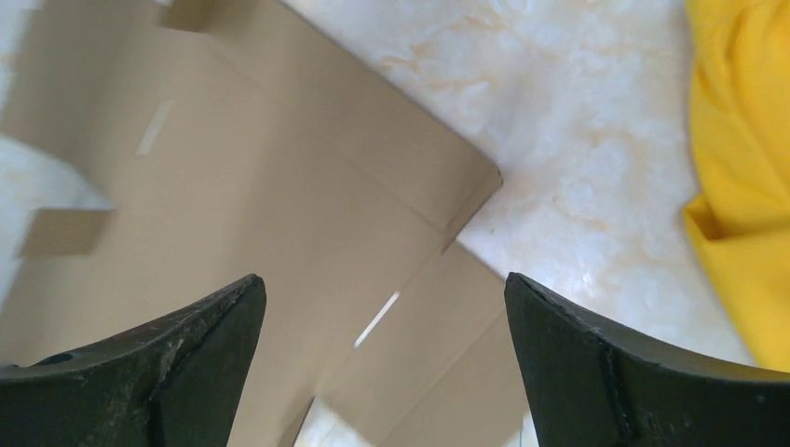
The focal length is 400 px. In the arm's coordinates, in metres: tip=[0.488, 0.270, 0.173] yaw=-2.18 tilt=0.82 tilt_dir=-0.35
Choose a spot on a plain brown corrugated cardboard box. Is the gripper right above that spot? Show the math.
Plain brown corrugated cardboard box: pixel (300, 182)
Spot straight below the gripper: (441, 237)
Error right in the image: about -0.112 m
Error up in the image: about 0.039 m
Image right, in the arm's axes = (cos(yaw), sin(yaw)) = (cos(-2.18), sin(-2.18)) = (-0.572, -0.820)
Image up, in the arm's axes = (-sin(yaw), cos(yaw)) = (0.820, -0.572)
Move = error right * image right + error up * image up = -0.112 * (-0.572, -0.820) + 0.039 * (0.820, -0.572) = (0.096, 0.070) m
Goal = tip + move = (0.488, 0.270) + (0.096, 0.070) = (0.584, 0.340) m
Distance to move = sqrt(0.096^2 + 0.070^2) = 0.119 m
Lined up (within 0.02 m)? 0.119 >= 0.02, so no
